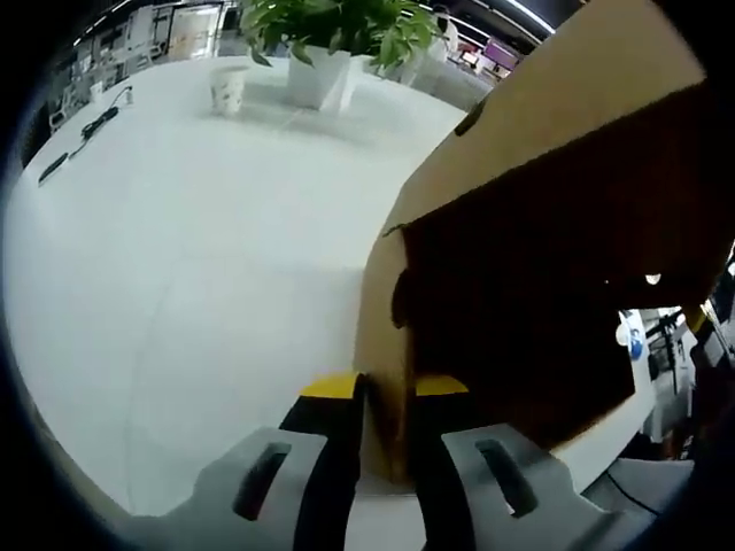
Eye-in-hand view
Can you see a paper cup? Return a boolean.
true

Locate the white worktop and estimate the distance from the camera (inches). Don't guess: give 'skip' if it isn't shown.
x=195, y=287, 5.9 inches

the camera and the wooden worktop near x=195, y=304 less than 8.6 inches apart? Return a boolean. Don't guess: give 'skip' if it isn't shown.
skip

